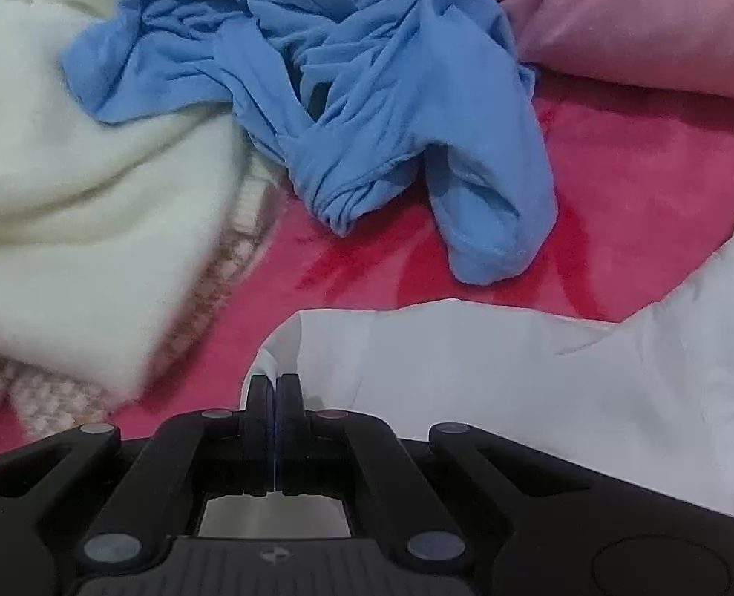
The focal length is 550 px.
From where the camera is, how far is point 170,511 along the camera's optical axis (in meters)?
0.065

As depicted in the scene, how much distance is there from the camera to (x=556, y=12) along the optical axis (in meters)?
0.205

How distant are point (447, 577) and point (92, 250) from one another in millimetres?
199

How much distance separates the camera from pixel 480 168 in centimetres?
19.4

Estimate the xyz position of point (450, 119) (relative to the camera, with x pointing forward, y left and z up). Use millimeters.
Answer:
(195, -32, 66)

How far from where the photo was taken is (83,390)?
0.706ft

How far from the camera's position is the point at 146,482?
0.229 ft

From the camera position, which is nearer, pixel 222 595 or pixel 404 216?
pixel 222 595

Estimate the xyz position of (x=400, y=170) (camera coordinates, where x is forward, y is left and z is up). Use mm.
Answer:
(217, -14, 51)

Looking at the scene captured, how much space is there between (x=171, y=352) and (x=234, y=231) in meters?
0.060

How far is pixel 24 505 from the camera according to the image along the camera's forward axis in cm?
5.7

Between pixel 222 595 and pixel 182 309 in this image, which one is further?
pixel 182 309

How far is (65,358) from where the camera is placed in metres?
0.198

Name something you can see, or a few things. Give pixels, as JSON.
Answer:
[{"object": "crumpled blue garment", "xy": [332, 80]}, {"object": "cream fleece", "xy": [6, 161]}]

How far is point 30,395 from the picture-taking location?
222 millimetres

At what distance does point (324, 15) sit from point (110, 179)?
0.119 m

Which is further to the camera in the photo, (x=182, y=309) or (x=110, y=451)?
(x=182, y=309)

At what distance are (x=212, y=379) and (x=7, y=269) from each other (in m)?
0.102
